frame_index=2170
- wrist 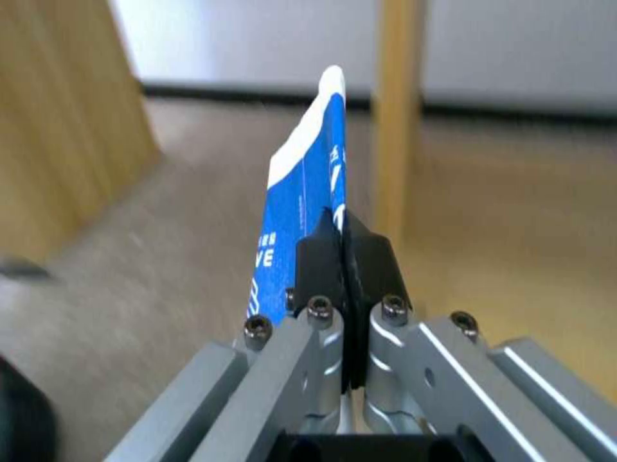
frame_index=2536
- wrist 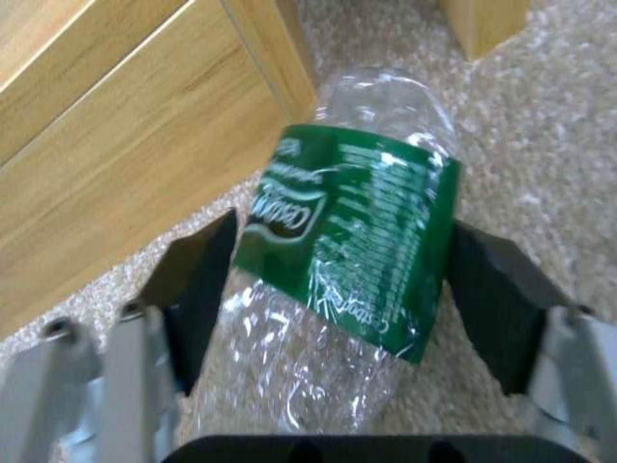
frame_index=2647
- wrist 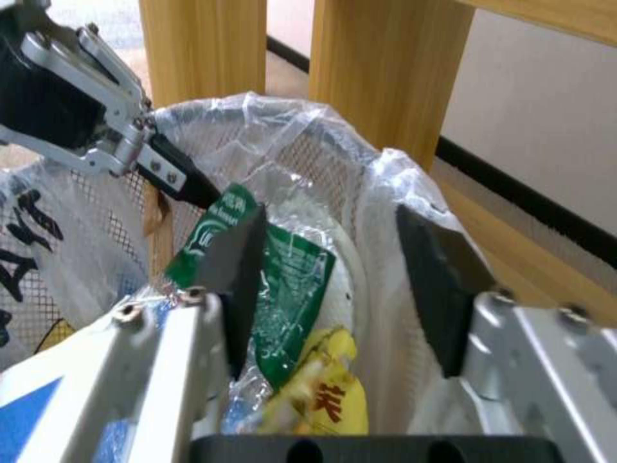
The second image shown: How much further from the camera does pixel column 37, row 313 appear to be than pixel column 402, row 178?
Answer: Something like 10.7 cm.
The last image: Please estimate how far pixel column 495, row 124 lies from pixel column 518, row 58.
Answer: ~12.8 cm
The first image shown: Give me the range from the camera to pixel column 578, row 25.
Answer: Its depth is about 62.9 cm.
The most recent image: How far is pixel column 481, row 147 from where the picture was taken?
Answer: The depth is 86.5 cm.
